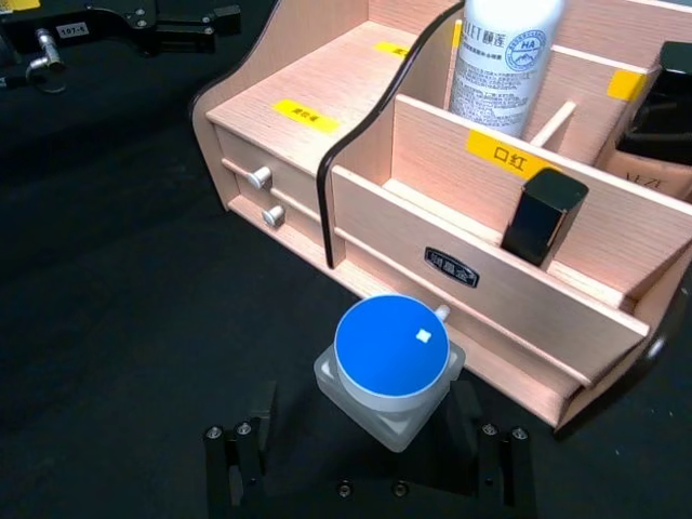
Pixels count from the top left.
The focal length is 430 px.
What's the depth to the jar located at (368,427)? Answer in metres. ~0.215m.
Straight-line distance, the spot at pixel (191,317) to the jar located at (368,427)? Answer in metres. ~0.136m.
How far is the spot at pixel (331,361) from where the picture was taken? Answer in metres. ~0.215m.
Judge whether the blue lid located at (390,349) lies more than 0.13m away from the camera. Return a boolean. True
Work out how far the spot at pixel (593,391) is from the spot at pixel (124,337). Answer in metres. ~0.264m.
